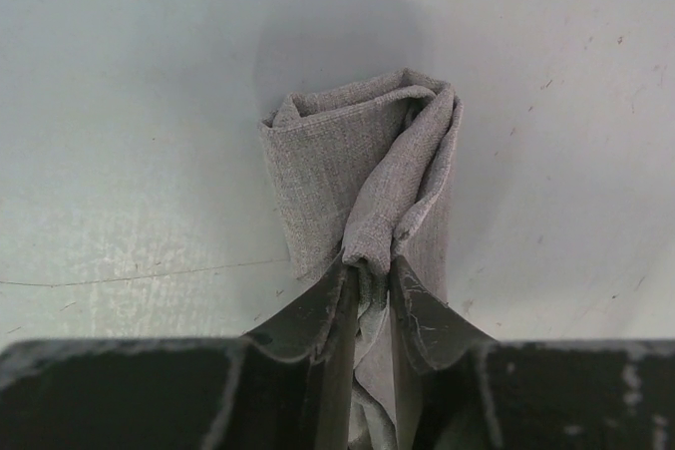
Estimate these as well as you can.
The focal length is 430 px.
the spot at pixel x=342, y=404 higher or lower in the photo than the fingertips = lower
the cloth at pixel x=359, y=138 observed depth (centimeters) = 15.9
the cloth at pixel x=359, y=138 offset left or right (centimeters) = 0.5 left
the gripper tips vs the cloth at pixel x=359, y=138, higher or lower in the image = lower
